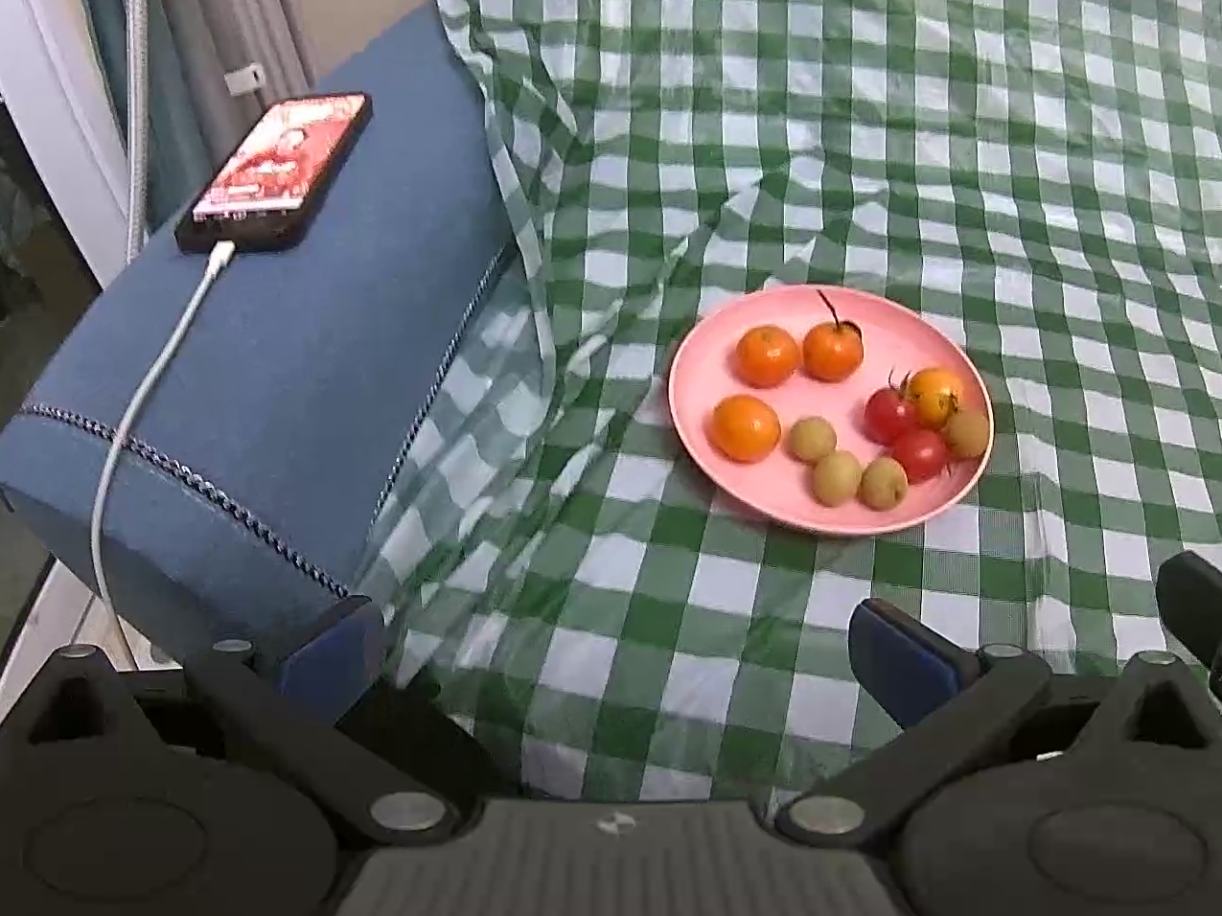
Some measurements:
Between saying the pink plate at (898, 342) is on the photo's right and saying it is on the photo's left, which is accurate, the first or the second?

The first.

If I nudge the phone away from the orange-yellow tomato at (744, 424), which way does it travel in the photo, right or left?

Left.

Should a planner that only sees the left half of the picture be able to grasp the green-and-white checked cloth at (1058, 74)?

No.

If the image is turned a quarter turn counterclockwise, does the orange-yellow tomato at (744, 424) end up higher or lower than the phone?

Higher.

